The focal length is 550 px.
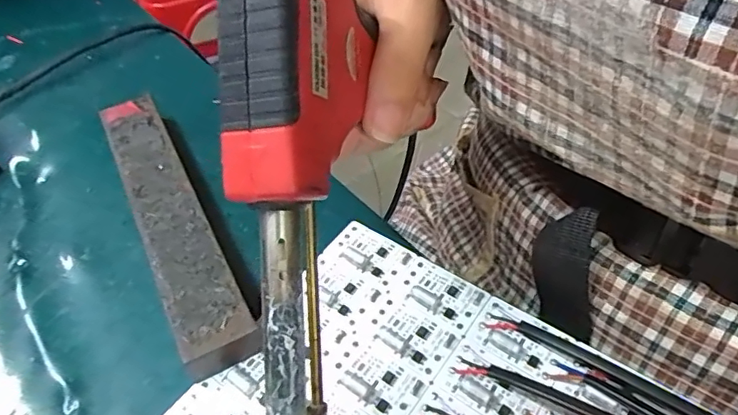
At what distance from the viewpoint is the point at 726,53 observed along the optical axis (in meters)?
0.11

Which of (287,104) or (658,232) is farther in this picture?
(658,232)

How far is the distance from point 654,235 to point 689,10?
4.58 inches

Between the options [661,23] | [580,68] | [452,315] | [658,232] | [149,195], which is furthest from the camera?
[149,195]

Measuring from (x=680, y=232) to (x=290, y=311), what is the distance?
0.478 feet

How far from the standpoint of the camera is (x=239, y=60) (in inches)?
6.35

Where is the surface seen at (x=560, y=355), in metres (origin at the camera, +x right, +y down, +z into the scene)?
(0.080, 0.062, 0.227)

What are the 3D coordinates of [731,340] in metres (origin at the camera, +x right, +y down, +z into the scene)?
(0.129, 0.047, 0.194)

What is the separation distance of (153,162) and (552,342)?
0.22m

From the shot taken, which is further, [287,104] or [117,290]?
[117,290]

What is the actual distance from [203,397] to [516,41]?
0.18 metres

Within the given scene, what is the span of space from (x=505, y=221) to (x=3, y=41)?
0.42 meters

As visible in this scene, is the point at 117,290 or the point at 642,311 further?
the point at 117,290

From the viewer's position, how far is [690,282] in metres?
0.20

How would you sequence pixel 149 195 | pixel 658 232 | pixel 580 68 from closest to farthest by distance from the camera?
1. pixel 580 68
2. pixel 658 232
3. pixel 149 195

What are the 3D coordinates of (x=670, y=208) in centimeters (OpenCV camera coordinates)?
(9.0, 0.0, 16.2)

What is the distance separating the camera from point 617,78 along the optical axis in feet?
0.46

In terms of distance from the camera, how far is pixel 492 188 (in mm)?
280

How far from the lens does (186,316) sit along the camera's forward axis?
22.8 centimetres

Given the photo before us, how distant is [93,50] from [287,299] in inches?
12.98

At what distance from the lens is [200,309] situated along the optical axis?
230 millimetres

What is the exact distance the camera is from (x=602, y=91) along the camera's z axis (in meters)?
0.15

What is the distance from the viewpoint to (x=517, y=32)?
16.6 centimetres
